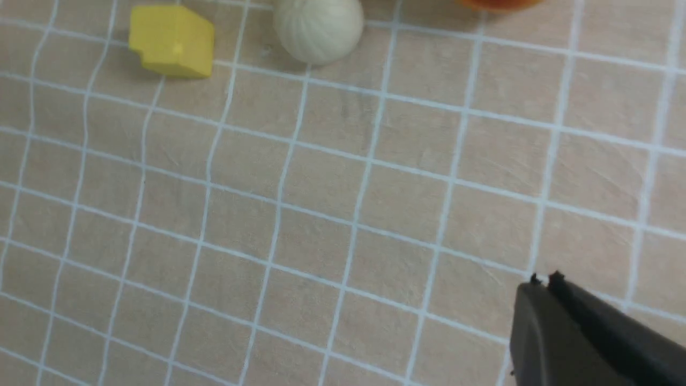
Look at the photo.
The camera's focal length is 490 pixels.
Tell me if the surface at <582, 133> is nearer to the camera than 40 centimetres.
Yes.

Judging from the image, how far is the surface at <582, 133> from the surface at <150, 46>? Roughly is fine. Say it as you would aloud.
Twenty-five centimetres.

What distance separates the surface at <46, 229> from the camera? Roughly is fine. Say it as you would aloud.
Thirty-four centimetres.

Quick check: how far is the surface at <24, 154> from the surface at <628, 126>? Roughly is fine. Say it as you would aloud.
Thirty-eight centimetres.

